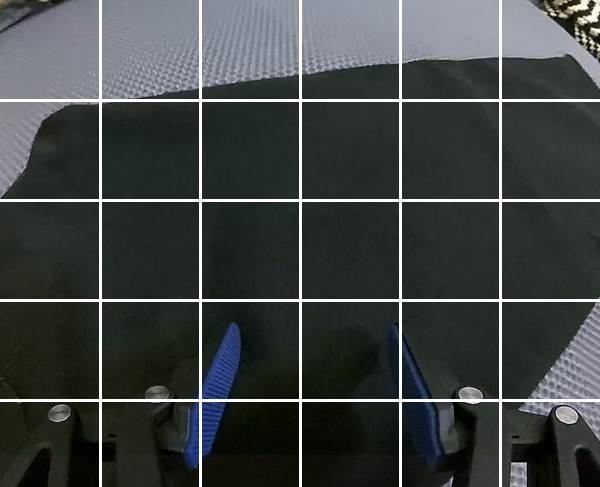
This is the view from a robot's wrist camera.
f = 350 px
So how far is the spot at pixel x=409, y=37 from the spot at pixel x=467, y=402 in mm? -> 284 millimeters
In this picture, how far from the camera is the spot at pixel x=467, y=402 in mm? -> 70 millimeters
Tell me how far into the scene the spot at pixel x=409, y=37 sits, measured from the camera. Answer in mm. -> 247 millimeters
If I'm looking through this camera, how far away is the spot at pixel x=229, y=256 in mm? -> 140 millimeters
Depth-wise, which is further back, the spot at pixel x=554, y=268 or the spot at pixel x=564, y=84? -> the spot at pixel x=564, y=84
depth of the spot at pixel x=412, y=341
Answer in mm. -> 101 millimeters
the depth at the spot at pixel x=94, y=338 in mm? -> 119 millimeters
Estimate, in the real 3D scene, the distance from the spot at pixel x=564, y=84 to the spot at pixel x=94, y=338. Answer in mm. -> 444 millimeters
